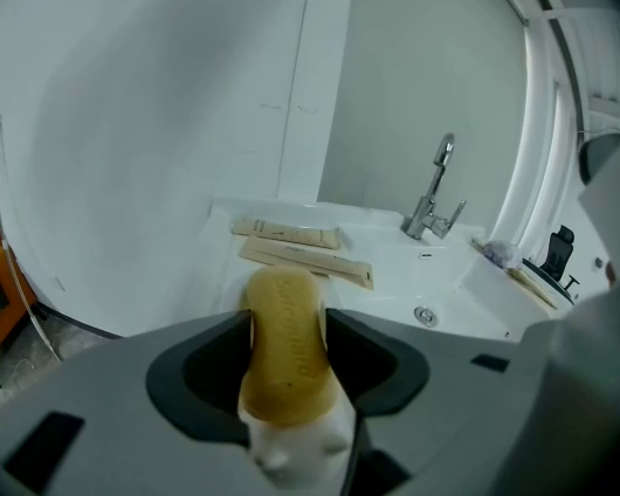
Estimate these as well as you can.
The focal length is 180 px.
**Question:** What's the distance to the point at (152,353) from the camera position? Tell me briefly.
**Answer:** Roughly 4.1 centimeters from the viewpoint.

**Question:** Estimate how far from the lens the point at (380,228) is. Tell me briefly.
**Answer:** 43.9 centimeters from the camera.

**Question:** distance from camera to the point at (228,245)? Answer in a sentence.
**Answer:** I'd estimate 27.1 centimeters.

